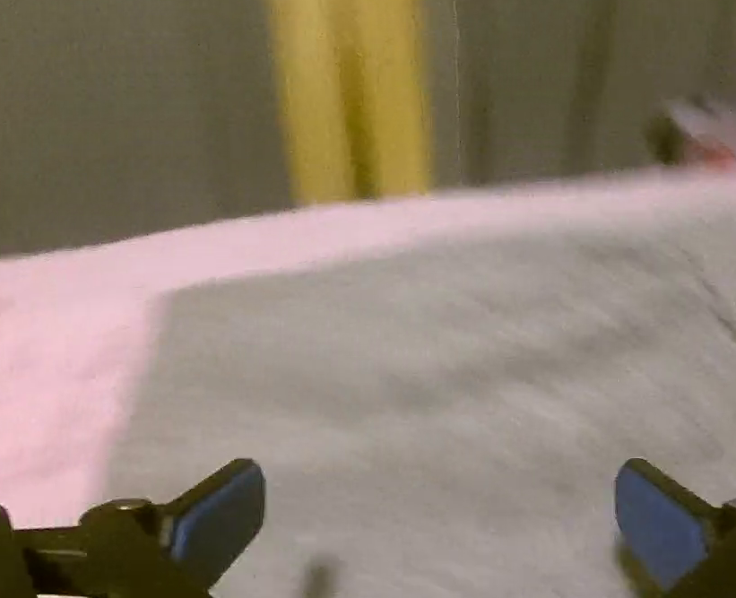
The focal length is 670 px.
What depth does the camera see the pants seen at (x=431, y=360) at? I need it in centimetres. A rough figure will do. 29 cm
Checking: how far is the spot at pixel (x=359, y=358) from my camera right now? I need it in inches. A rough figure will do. 12 in
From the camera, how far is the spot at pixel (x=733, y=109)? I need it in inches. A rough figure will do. 47 in
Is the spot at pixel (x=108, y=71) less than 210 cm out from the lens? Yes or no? Yes
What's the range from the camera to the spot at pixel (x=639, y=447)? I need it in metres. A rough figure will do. 0.24 m
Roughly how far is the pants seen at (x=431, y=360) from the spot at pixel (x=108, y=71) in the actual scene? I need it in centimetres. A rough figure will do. 109 cm
